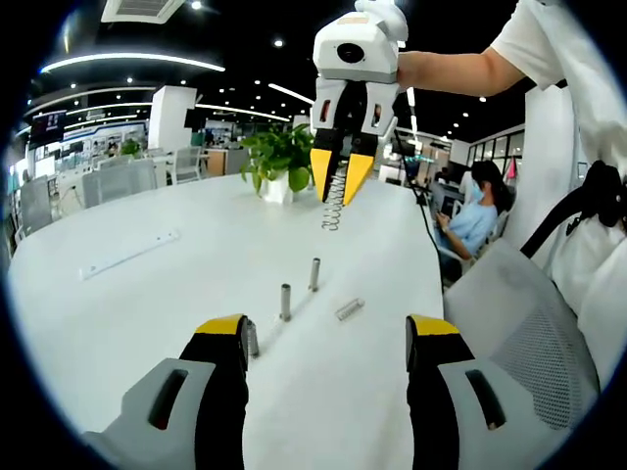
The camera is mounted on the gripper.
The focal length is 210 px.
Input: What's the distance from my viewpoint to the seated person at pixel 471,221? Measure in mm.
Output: 920 mm
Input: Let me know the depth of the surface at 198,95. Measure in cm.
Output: 428.2 cm
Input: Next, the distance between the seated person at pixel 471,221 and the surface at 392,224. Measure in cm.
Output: 60.9 cm
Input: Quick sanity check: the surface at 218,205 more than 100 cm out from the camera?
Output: no
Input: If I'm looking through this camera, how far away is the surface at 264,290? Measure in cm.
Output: 31.4 cm
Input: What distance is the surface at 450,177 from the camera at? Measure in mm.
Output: 3001 mm
